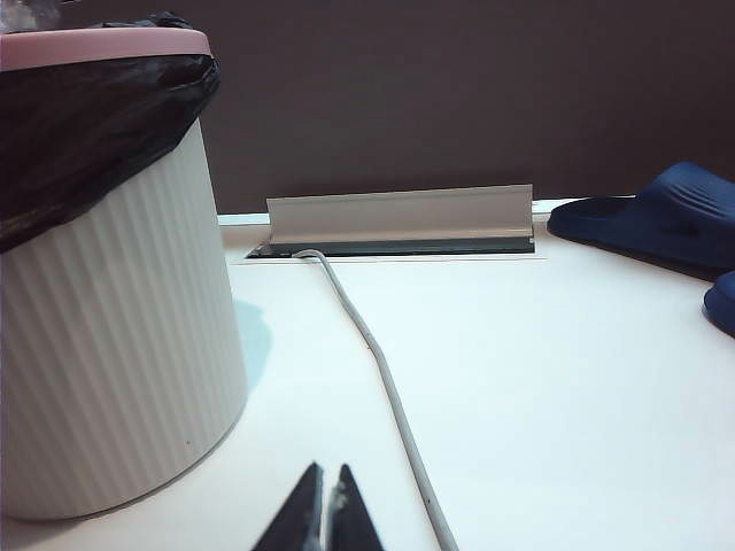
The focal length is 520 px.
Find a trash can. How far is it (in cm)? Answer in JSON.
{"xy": [116, 343], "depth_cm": 28.9}
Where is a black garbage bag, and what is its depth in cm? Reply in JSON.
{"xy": [80, 126], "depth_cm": 24.1}
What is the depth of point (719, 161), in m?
0.616
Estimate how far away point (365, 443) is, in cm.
35.0
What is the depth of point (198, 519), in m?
0.307
